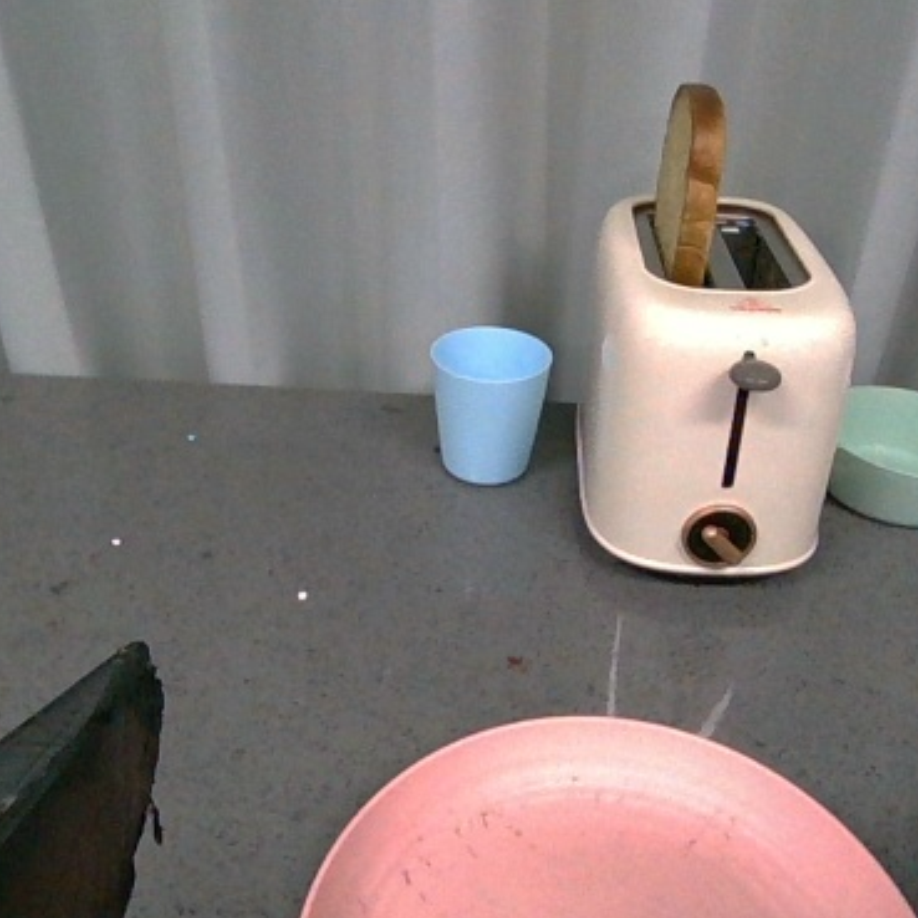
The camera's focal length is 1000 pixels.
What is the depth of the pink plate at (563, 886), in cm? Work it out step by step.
Real size ≈ 21.9 cm
Edge pixels: (312, 885), (894, 885)
Apparent size = 894 - 312 = 582 px
Depth = focal length · real size / apparent size = 1000 · 21.9 / 582 = 37.6 cm
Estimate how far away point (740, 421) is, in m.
0.502
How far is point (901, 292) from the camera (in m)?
0.718
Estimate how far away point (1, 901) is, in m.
0.070
